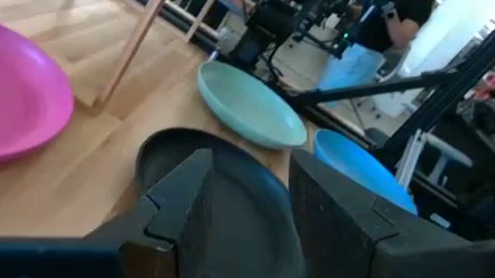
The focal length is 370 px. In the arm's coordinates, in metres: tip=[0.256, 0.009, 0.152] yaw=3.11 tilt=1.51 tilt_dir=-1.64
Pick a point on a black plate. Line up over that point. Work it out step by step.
Black plate: at (254, 263)
Where the gripper would land: below the picture
Error right in the picture ≈ 0.119 m
Error up in the picture ≈ 0.143 m
Picture right, in the arm's axes = (cos(yaw), sin(yaw)) = (cos(3.11), sin(3.11)) = (-1.000, 0.032)
Picture up, in the arm's axes = (-sin(yaw), cos(yaw)) = (-0.032, -1.000)
Move = error right * picture right + error up * picture up = 0.119 * (-1.000, 0.032) + 0.143 * (-0.032, -1.000) = (-0.124, -0.139) m
Target = tip + move = (0.256, 0.009) + (-0.124, -0.139) = (0.132, -0.130) m
Distance to move = sqrt((-0.124)^2 + (-0.139)^2) = 0.186 m
Lined up already (within 0.02 m)? 0.186 >= 0.02, so no
